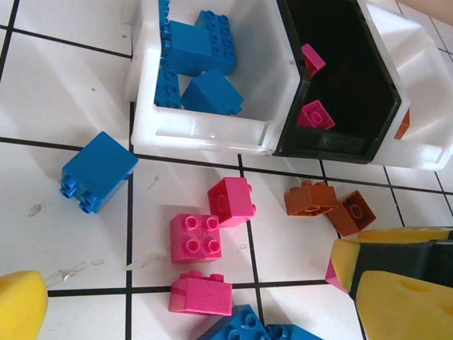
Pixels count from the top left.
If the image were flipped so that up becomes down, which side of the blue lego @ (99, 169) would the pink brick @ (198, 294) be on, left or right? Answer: right
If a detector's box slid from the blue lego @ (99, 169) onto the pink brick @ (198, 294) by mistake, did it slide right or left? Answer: right
